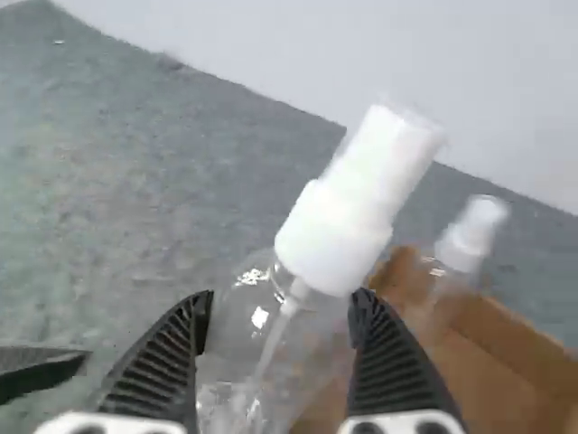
- Guess how far the point at (45, 414) is from the lens. Report lengths in cm. Reply in plain English.
- I'd say 28.7 cm.
- Which one is closer to the lens, the capped bottle @ (354, 215) or the point at (286, 51), in this image? Reply in plain English.
- Looks like the capped bottle @ (354, 215).
- How far back from the lens is the point at (503, 169) in cm? Reply in plain English.
- Estimated at 45.9 cm.
- What's the straight distance from the capped bottle @ (354, 215) over to the point at (286, 51) in cm? Reply in plain English.
- Roughly 44.0 cm.
- Looking at this photo, what's the depth of the point at (186, 108) in cm? Reply in plain English.
- That's 51.5 cm.
